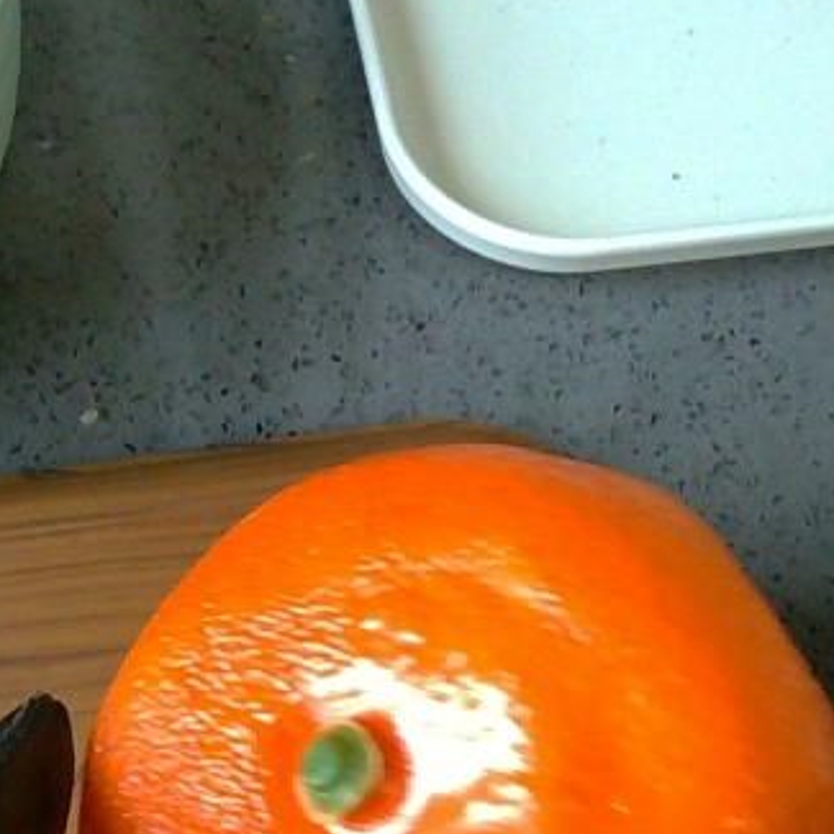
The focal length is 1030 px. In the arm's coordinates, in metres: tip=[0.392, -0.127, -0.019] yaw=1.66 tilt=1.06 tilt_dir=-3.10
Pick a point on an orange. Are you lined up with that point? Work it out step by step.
Orange: at (478, 799)
Spot straight below the gripper: (471, 735)
Offset right in the picture ≈ -0.004 m
Offset up in the picture ≈ -0.013 m
Picture right, in the arm's axes = (cos(yaw), sin(yaw)) = (cos(1.66), sin(1.66)) = (-0.089, 0.996)
Picture up, in the arm's axes = (-sin(yaw), cos(yaw)) = (-0.996, -0.089)
Move = offset right · picture right + offset up · picture up = -0.004 · (-0.089, 0.996) + (-0.013) · (-0.996, -0.089) = (0.013, -0.003) m
Goal = tip + move = (0.392, -0.127) + (0.013, -0.003) = (0.405, -0.130) m
Distance to move = √(0.013² + (-0.003)²) = 0.013 m
Lined up (within 0.02 m)? 0.013 < 0.02, so yes
